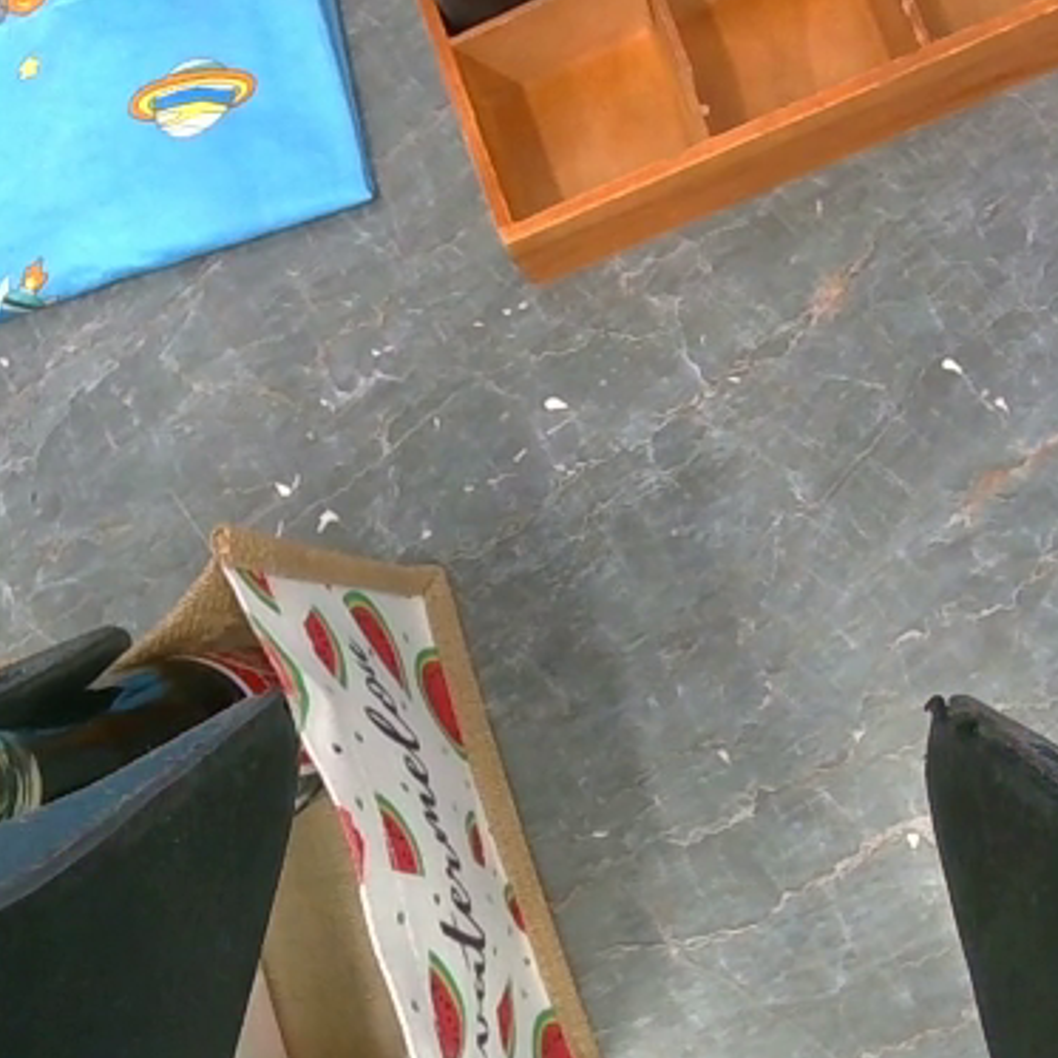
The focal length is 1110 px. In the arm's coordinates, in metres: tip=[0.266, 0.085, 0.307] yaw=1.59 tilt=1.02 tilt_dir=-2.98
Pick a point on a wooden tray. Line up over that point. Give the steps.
Wooden tray: at (724, 60)
Going straight down, the gripper lands at: (772, 736)
Gap right in the image: about -0.015 m
Gap up in the image: about 0.277 m
Image right, in the arm's axes = (cos(yaw), sin(yaw)) = (cos(1.59), sin(1.59)) = (-0.019, 1.000)
Image up, in the arm's axes = (-sin(yaw), cos(yaw)) = (-1.000, -0.019)
Move = gap right * image right + gap up * image up = -0.015 * (-0.019, 1.000) + 0.277 * (-1.000, -0.019) = (-0.277, -0.020) m
New position = tip + move = (0.266, 0.085) + (-0.277, -0.020) = (-0.011, 0.065) m
Length of the move = sqrt((-0.277)^2 + (-0.020)^2) = 0.278 m
Lined up already (within 0.02 m)? 0.278 >= 0.02, so no
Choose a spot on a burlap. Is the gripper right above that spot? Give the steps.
Burlap: at (333, 1005)
Going straight down, the gripper lands at: (772, 736)
Gap right in the image: about -0.182 m
Gap up in the image: about -0.112 m
Image right, in the arm's axes = (cos(yaw), sin(yaw)) = (cos(1.59), sin(1.59)) = (-0.019, 1.000)
Image up, in the arm's axes = (-sin(yaw), cos(yaw)) = (-1.000, -0.019)
Move = gap right * image right + gap up * image up = -0.182 * (-0.019, 1.000) + (-0.112) * (-1.000, -0.019) = (0.115, -0.180) m
New position = tip + move = (0.266, 0.085) + (0.115, -0.180) = (0.381, -0.095) m
Length of the move = sqrt(0.115^2 + (-0.180)^2) = 0.214 m
Lined up (within 0.02 m)? 0.214 >= 0.02, so no
